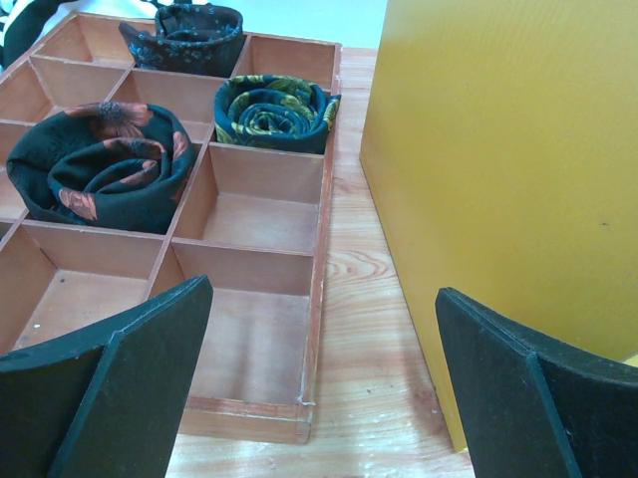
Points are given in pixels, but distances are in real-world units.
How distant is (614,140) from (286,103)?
0.807 feet

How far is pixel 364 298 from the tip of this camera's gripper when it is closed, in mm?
113

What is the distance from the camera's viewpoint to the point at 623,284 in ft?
0.326

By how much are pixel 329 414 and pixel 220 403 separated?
66mm

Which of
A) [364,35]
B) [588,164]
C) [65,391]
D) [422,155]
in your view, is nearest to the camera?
[65,391]

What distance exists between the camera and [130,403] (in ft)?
0.294

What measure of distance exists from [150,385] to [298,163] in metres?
0.202

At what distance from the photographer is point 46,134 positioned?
22.4cm

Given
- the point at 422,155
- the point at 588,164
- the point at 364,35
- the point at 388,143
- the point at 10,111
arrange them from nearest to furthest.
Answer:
the point at 588,164, the point at 422,155, the point at 388,143, the point at 10,111, the point at 364,35

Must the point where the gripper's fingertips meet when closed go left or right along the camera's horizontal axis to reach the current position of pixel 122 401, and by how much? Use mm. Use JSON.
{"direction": "left", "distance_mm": 45}

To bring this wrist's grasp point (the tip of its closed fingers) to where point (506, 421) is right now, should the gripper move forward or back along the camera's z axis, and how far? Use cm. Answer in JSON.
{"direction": "back", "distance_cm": 5.8}

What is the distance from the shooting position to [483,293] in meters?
0.164

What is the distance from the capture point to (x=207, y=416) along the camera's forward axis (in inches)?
6.87

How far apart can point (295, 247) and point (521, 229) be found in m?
0.167

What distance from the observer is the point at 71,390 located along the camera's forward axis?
6.9 centimetres

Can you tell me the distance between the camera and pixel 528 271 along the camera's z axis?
0.135 m

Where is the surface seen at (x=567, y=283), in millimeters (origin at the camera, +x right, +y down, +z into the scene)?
(74, 12, 118)

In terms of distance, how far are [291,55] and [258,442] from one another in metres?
0.339

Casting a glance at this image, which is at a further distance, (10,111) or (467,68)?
(10,111)

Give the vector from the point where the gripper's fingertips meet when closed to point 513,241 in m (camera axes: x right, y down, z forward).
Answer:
(0.070, -0.019, -0.007)

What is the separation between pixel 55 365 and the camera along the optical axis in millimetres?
65

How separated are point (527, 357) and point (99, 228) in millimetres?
221

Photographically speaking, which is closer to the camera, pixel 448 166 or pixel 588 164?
pixel 588 164

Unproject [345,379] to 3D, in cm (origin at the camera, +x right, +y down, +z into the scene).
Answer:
(1.2, 7.9, 22.3)

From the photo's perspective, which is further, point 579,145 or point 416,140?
point 416,140

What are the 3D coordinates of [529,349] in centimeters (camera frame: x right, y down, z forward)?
(4.6, 2.4, 8.7)

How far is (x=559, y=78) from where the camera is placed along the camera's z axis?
0.116m
